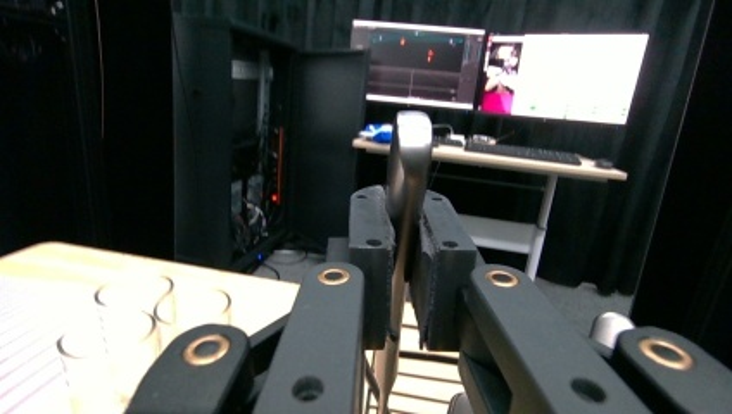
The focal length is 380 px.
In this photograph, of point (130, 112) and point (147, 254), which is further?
point (147, 254)

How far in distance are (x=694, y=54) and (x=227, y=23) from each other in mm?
1952

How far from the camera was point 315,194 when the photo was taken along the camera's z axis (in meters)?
1.952

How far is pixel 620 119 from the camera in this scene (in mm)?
1516

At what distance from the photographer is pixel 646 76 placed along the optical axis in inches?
67.00

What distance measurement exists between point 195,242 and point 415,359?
1.416m

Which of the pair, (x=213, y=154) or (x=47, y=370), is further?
(x=213, y=154)

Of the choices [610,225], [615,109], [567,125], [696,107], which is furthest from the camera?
[610,225]

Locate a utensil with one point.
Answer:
(408, 163)

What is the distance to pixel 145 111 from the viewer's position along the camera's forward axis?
4.416ft

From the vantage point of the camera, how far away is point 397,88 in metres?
1.760

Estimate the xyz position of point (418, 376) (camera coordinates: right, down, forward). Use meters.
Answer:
(0.060, 0.189, 0.415)

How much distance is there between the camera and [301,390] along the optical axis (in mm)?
49

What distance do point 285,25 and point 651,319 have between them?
6.668 ft

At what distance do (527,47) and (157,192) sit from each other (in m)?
1.604

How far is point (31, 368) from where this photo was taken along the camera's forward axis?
383mm

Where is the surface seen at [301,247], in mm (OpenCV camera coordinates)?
(-376, 240, 2222)

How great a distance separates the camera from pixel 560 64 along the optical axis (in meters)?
1.537
